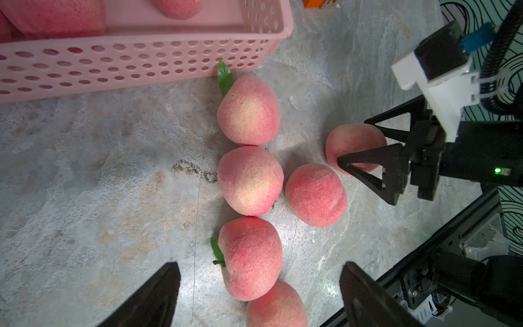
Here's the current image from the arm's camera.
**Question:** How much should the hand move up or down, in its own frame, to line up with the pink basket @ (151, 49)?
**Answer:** 4.0 in up

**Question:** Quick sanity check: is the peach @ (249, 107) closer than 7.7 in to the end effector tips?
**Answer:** yes

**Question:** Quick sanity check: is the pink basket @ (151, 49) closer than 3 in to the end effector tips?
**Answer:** no

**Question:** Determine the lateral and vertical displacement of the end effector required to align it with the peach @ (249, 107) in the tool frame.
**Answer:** 0.4 in left / 2.1 in up

